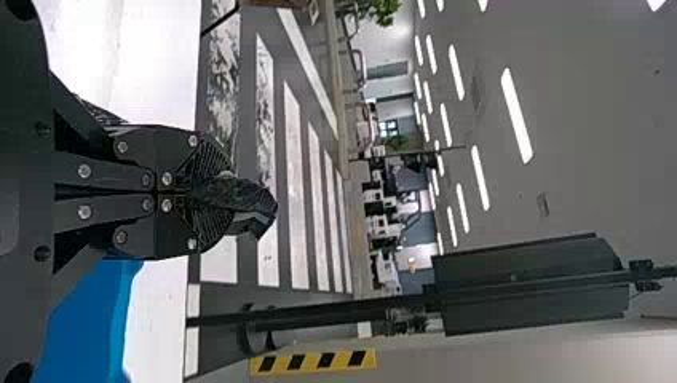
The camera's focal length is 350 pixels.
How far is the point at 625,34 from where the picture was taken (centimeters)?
237.6 centimeters
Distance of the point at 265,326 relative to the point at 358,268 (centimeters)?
489.2 centimeters
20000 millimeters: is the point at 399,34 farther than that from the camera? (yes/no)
No
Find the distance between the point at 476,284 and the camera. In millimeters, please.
1403 millimeters
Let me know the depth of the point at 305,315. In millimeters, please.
1470 millimeters
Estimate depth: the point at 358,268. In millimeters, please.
7037 millimeters
